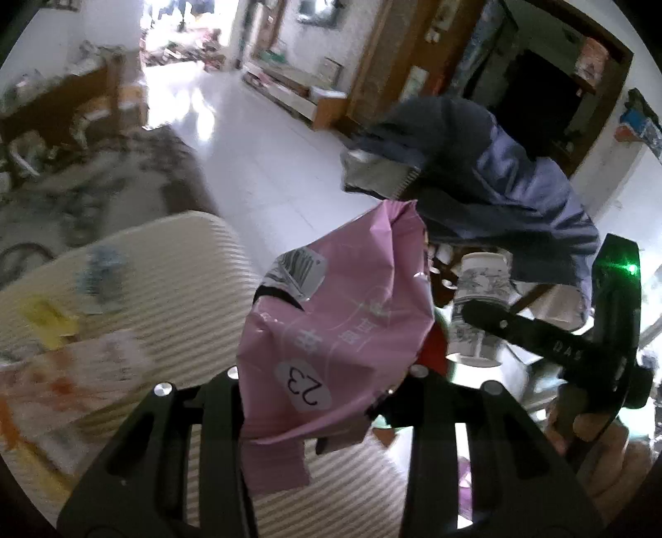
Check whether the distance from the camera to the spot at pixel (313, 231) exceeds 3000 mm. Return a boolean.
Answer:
false
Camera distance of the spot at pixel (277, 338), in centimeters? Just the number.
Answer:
7.3
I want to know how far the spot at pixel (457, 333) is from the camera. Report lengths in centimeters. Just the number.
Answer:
17.2
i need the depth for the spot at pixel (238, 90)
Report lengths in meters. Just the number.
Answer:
2.673
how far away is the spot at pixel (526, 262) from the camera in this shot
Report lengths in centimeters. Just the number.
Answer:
33.1
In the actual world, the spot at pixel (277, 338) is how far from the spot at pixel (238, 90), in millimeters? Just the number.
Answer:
3656
